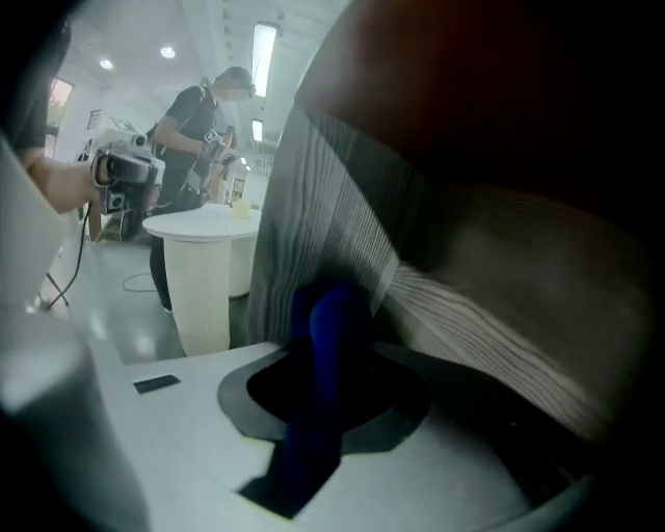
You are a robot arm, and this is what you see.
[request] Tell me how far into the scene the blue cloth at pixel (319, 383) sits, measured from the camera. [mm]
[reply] The depth is 86 millimeters.
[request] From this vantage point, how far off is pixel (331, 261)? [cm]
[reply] Approximately 12.4 centimeters.
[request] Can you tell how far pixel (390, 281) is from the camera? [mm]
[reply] Approximately 155 millimeters.
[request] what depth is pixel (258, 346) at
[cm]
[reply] Maybe 7.5 centimeters.
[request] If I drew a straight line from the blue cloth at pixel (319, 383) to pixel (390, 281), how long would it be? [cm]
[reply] About 11.4 centimeters, straight-line.
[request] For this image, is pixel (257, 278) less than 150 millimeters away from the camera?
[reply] Yes
